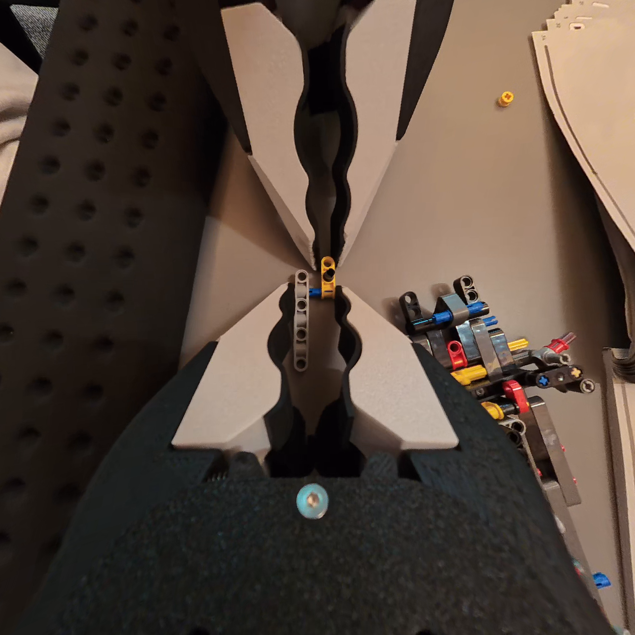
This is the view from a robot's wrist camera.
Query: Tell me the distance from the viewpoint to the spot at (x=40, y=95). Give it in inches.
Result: About 5.5 in from the camera.
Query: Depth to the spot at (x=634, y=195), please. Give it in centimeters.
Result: About 15.6 cm from the camera.
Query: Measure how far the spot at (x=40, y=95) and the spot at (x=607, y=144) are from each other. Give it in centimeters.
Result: I'd say 33.2 cm.
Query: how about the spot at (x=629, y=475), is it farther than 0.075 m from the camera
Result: yes
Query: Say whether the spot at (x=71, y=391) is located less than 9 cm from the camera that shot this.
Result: no
